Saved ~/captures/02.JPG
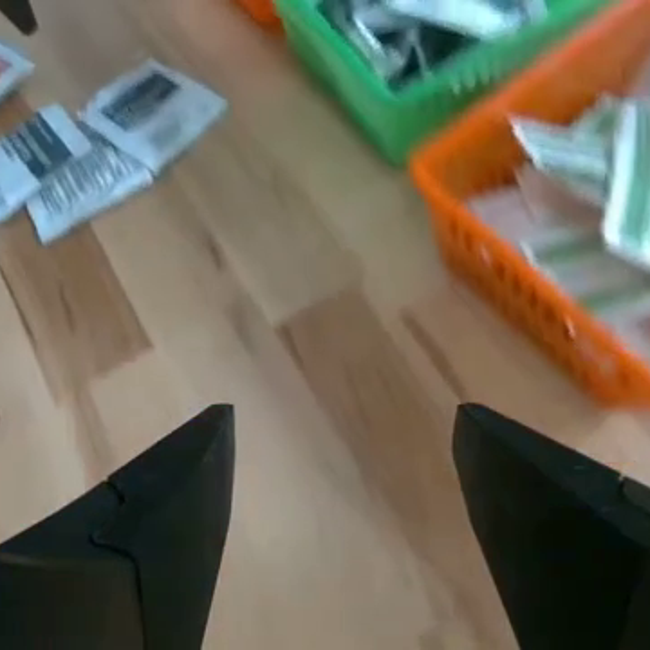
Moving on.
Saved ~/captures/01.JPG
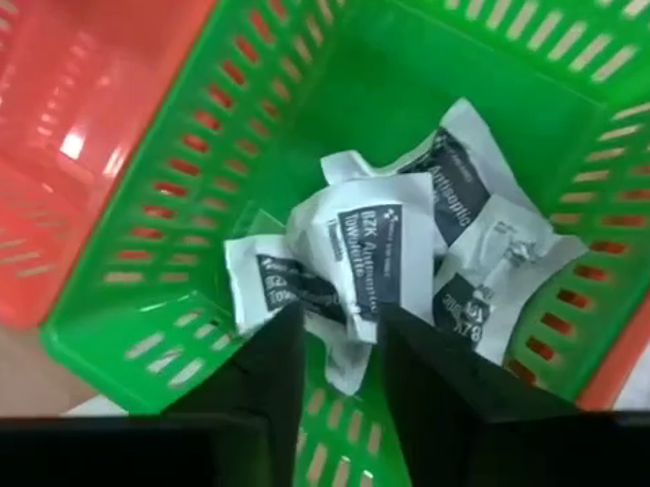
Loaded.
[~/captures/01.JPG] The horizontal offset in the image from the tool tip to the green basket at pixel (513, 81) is 56 millimetres right.
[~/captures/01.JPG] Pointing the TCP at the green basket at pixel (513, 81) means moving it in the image up.
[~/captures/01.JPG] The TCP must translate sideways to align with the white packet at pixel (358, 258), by 5 millimetres right.
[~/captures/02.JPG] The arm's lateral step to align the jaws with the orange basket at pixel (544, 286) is 60 millimetres right.
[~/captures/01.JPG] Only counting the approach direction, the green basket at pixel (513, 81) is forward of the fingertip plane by 53 millimetres.
